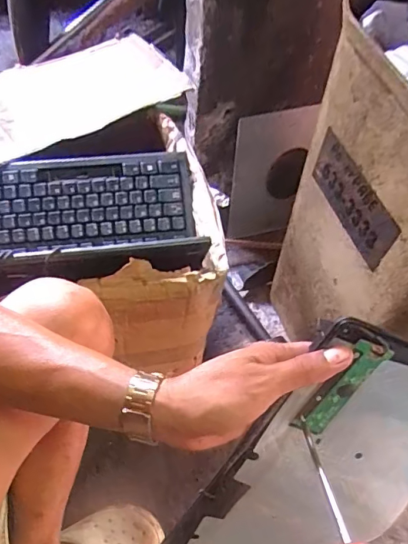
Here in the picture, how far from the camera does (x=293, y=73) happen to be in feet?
2.869

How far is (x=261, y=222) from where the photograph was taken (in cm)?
108.1

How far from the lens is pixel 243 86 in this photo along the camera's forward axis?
873 millimetres

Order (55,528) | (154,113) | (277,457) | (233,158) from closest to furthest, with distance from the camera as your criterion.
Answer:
(277,457)
(55,528)
(154,113)
(233,158)

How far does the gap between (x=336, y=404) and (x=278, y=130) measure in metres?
0.700

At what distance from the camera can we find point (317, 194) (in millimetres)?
720

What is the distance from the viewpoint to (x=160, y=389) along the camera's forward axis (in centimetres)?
31.3

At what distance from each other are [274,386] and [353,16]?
0.429m

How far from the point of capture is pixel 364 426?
357 millimetres

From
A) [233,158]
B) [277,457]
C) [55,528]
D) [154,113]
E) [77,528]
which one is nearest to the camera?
[277,457]

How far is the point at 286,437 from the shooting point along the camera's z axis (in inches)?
13.90

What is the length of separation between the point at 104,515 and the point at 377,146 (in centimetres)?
61.5

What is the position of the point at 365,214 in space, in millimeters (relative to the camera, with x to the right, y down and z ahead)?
(185, -53, 608)

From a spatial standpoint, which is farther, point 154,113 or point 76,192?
point 154,113

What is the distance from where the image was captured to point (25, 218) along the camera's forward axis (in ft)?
1.910

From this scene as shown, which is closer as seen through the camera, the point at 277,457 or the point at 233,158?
the point at 277,457

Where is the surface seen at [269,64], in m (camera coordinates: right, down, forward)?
(0.089, -0.301, 0.852)

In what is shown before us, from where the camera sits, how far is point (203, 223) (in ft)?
2.055

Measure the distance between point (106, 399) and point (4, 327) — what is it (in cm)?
10.3

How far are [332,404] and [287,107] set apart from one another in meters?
0.687

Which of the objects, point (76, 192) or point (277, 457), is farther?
point (76, 192)

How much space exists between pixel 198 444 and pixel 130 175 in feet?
1.338

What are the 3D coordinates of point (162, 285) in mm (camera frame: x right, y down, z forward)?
(-51, 21, 523)
